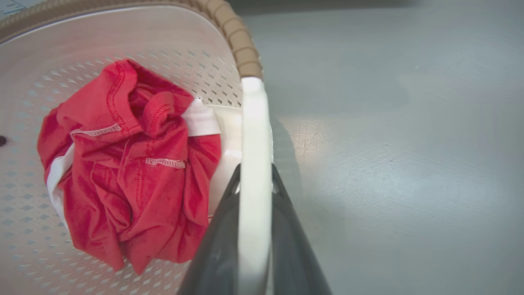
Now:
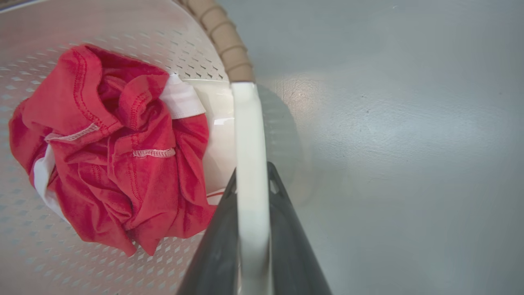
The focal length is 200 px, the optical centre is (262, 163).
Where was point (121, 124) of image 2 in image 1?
[141, 128]
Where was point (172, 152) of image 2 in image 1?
[183, 165]
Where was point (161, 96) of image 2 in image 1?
[182, 115]
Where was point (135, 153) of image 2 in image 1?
[147, 160]
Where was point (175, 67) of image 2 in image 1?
[200, 92]
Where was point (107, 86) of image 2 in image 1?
[137, 95]
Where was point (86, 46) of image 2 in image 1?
[128, 61]
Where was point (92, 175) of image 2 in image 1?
[103, 179]
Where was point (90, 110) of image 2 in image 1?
[117, 111]
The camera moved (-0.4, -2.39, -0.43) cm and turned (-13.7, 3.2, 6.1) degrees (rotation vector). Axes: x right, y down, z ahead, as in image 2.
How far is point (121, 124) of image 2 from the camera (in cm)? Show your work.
Match in image 1: (141, 128)
Lens distortion: small
Without the rotation = (141, 128) rotated by (13.7, -3.2, -6.1) degrees = (110, 89)
Disparity in y = 89 - 124 = -35 px
Pixels from centre = 89 - 163 = -74 px
Depth = (focal length · move down - pixels from centre · move ahead) / disparity = (200 · (-2.39) - (-74) · (-0.43)) / (-35) = (-478 - 31.82) / (-35) = -509.82 / (-35) = 14.6 cm
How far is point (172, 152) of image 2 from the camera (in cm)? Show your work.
Match in image 1: (183, 165)
Lens distortion: small
Without the rotation = (183, 165) rotated by (13.7, -3.2, -6.1) degrees = (166, 125)
Disparity in y = 125 - 152 = -27 px
Pixels from centre = 125 - 163 = -38 px
Depth = (focal length · move down - pixels from centre · move ahead) / disparity = (200 · (-2.39) - (-38) · (-0.43)) / (-27) = (-478 - 16.34) / (-27) = -494.34 / (-27) = 18.3 cm
